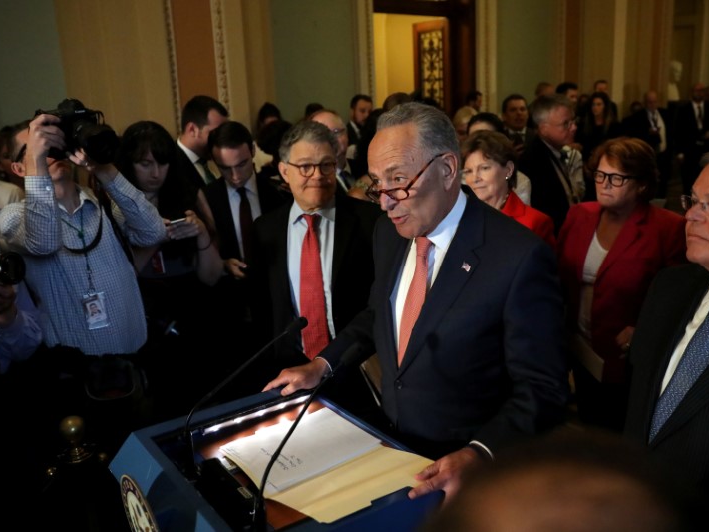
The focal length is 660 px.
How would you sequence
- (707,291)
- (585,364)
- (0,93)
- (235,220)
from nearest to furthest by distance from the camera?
(707,291)
(585,364)
(235,220)
(0,93)

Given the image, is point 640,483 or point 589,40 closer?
point 640,483

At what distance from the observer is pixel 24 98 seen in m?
5.02

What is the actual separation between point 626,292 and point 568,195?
1398mm

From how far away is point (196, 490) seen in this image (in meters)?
1.09

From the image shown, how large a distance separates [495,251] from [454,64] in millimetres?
7963

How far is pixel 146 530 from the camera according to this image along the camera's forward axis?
3.49 ft

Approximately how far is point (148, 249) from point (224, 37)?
301cm

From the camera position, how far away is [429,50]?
9094 millimetres

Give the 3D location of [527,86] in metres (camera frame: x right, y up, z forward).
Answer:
(2.45, 2.55, 9.31)

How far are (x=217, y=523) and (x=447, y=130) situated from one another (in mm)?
1016

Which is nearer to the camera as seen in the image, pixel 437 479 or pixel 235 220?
pixel 437 479

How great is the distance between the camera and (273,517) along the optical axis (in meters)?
1.07

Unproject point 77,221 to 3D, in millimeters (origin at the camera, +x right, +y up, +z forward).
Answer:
(-937, 152, 2216)

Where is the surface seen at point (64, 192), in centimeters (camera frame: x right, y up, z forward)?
(-97, 25, 220)

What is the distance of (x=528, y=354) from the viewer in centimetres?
138

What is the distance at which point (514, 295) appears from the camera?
140 cm

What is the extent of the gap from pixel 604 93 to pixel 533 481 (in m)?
8.12

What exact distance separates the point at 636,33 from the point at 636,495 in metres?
10.7

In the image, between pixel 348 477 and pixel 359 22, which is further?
pixel 359 22

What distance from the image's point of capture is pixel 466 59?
8696 millimetres

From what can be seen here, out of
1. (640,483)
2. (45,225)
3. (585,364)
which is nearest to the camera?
(640,483)

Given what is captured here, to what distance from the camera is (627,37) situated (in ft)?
31.5
